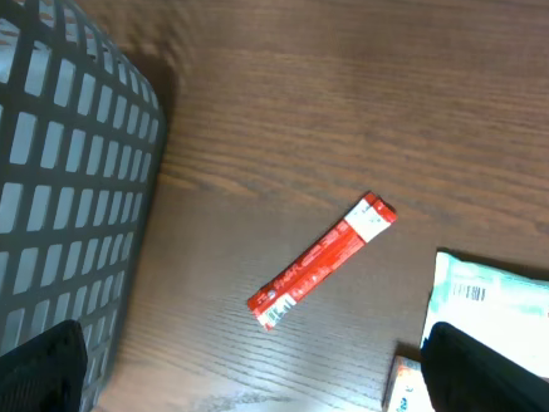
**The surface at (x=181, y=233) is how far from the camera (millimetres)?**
408mm

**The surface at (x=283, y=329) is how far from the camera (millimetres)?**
389mm

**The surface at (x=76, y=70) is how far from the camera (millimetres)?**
226mm

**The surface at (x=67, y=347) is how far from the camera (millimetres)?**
89mm

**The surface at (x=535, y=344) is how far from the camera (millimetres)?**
333mm

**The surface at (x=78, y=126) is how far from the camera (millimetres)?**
241mm

